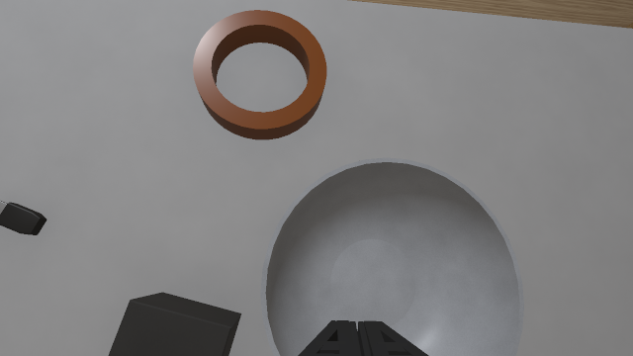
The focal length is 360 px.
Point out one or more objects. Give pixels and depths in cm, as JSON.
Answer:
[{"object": "plug", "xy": [21, 219], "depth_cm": 24.5}]

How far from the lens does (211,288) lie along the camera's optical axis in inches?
10.15

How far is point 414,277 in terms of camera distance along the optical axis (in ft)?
0.893

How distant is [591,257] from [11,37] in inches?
19.96

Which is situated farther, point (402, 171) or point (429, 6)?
point (429, 6)

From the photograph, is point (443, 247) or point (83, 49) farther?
point (83, 49)

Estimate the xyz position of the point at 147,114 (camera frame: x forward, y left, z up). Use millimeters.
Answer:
(283, 134, 51)

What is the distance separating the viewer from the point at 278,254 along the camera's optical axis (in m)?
0.231

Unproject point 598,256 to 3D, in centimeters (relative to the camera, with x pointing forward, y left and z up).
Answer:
(29.8, -23.6, -6.6)

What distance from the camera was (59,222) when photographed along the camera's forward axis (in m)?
0.257

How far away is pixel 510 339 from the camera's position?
0.721 feet

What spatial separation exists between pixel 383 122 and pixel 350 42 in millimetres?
80

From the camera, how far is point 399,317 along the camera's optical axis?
26.4 centimetres

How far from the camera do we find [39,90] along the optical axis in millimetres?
278

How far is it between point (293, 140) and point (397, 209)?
0.099 metres

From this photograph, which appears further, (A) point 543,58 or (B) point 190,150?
(A) point 543,58

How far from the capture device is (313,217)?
0.253 m

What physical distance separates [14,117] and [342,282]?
0.278 meters
